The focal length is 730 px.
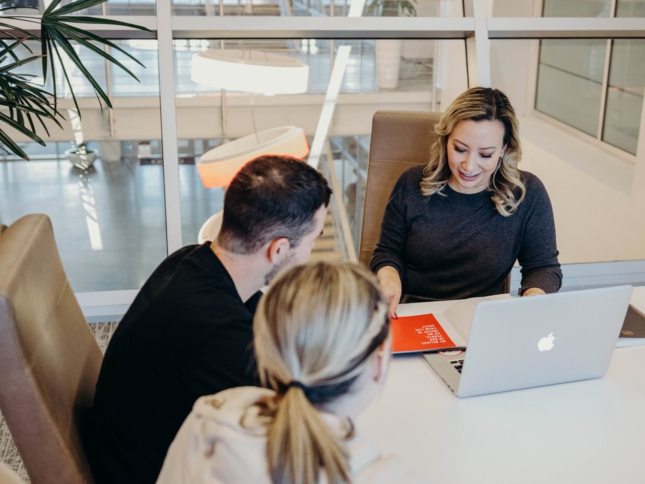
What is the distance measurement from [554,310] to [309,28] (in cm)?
217

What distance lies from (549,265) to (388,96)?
154 cm

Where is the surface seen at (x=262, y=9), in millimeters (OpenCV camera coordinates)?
(-257, -997, 3153)

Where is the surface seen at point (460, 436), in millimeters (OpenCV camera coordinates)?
(249, 352, 1305)

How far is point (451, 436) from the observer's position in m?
1.30

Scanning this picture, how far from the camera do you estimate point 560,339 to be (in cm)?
138

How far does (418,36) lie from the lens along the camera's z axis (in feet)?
10.8

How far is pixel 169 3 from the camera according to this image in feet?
9.98

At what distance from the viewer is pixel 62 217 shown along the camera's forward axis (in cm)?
334

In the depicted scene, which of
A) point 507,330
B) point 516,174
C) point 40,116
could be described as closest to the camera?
point 507,330

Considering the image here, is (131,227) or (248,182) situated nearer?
(248,182)

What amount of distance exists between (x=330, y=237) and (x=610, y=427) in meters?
2.26

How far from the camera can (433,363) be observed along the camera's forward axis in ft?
5.10

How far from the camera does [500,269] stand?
7.05ft

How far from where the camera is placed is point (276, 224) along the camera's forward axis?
53.4 inches

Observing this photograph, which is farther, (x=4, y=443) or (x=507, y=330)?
(x=4, y=443)

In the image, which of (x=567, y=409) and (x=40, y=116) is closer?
(x=567, y=409)

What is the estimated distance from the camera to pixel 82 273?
11.0 ft

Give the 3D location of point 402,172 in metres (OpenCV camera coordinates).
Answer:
(0.25, -0.22, 2.29)

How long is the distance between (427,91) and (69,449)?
2570mm

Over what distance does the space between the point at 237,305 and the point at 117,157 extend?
2219mm

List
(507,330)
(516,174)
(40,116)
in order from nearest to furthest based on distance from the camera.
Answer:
(507,330), (516,174), (40,116)

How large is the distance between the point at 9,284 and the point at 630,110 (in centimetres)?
330
